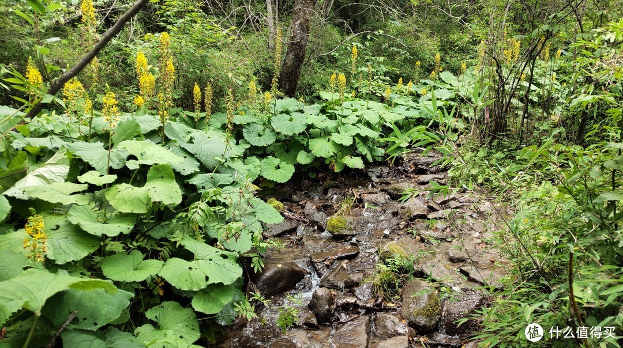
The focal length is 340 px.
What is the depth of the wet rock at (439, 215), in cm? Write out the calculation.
Endpoints: (427, 215), (450, 213)
Actual span ≈ 28.1 cm
Span in pixels = √((450 - 427)² + (215 - 213)²) = 23 px
Depth = focal length × actual span / span in pixels = 340 × 28.1 / 23 = 415.4 cm
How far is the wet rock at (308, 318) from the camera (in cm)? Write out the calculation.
Endpoints: (298, 322), (318, 322)
Actual span ≈ 17.6 cm
Span in pixels = 318 - 298 = 20 px
Depth = focal length × actual span / span in pixels = 340 × 17.6 / 20 = 299.2 cm
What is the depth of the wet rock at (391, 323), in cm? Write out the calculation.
Endpoints: (372, 326), (408, 326)
Actual span ≈ 28.8 cm
Span in pixels = 408 - 372 = 36 px
Depth = focal length × actual span / span in pixels = 340 × 28.8 / 36 = 272.0 cm
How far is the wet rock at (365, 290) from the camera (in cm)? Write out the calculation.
Endpoints: (354, 292), (374, 292)
Actual span ≈ 19.5 cm
Span in pixels = 374 - 354 = 20 px
Depth = focal length × actual span / span in pixels = 340 × 19.5 / 20 = 331.5 cm
